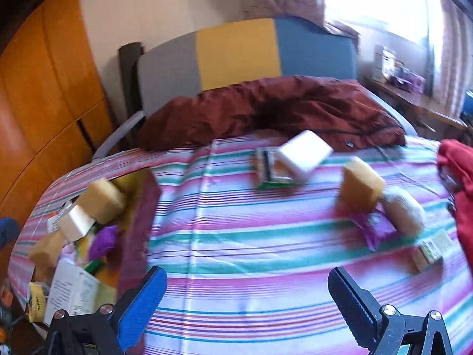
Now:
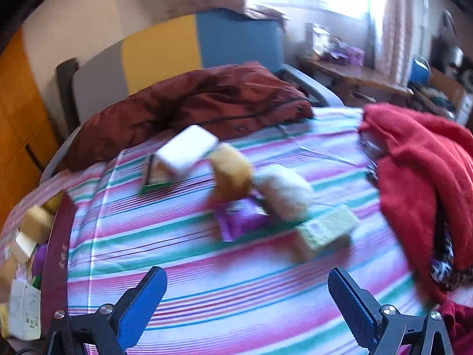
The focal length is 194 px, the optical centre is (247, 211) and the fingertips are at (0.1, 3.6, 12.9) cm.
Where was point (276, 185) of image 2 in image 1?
[405, 205]
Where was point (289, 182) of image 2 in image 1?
[412, 203]
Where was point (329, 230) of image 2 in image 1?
[438, 248]
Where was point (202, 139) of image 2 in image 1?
[320, 146]
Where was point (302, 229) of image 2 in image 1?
[423, 245]
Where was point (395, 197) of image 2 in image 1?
[468, 227]
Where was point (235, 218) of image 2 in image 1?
[376, 230]
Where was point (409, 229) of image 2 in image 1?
out of view
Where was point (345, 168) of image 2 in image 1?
[433, 197]
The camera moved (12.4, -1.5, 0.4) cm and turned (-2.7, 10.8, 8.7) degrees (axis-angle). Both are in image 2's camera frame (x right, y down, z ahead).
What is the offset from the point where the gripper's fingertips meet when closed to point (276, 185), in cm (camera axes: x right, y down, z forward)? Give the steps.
Same point in image 1: (405, 205)
Lens distortion: too large to triangulate
Depth by eye ≈ 21.5 cm
Right of the camera = (x − centre x) × depth / focal length = (276 − 247) × 21.5 / 194 = 3.2 cm
Down from the camera = (y − centre y) × depth / focal length = (185 − 211) × 21.5 / 194 = -2.9 cm
From the fingertips = (right, down, depth) − fingertips = (3.2, -2.9, 21.5) − (0.1, 3.6, 12.9) = (3.1, -6.5, 8.6) cm
Would the fingertips close on that exact spot? no
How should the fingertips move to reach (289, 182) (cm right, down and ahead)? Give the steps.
Same point in image 1: (412, 203)
Lens distortion: too large to triangulate
Depth by eye ≈ 21.4 cm
Right of the camera ≈ 4.8 cm
Down from the camera ≈ -3.3 cm
From the fingertips = (right, down, depth) − fingertips = (4.8, -3.3, 21.4) − (0.1, 3.6, 12.9) = (4.7, -6.9, 8.5) cm
Would the fingertips close on that exact spot? no
